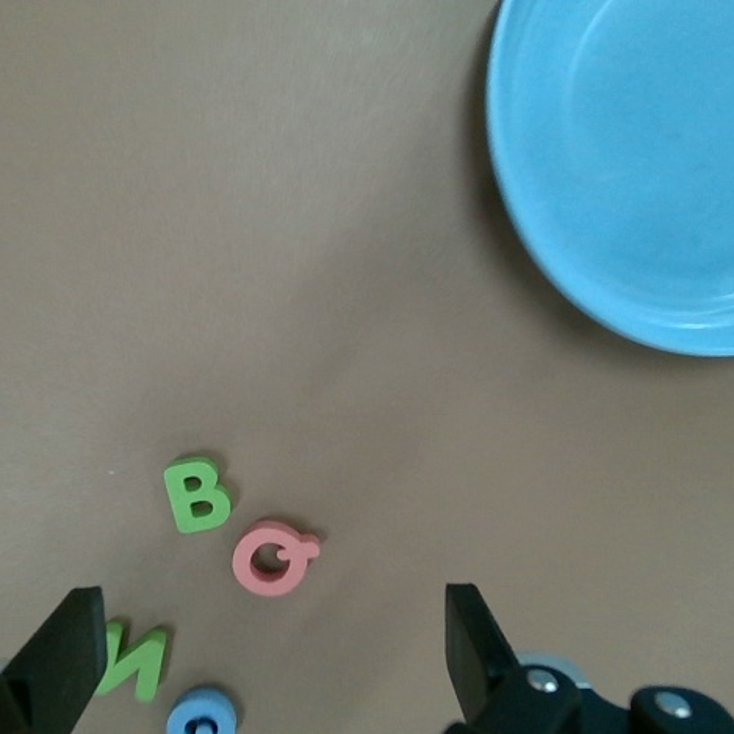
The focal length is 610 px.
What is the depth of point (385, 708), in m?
0.290
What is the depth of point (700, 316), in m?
0.247
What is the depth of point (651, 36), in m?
0.236
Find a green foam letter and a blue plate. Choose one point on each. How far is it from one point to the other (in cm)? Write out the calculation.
Green foam letter: at (202, 504), depth ≈ 26.7 cm
Blue plate: at (650, 121), depth ≈ 24.1 cm
Offset across the image ≈ 24.3 cm
Depth offset = 26.7 − 24.1 = 2.6 cm
Straight-line distance = √(offset across the image² + depth offset²) = √(24.3² + 2.6²) = 24.4 cm
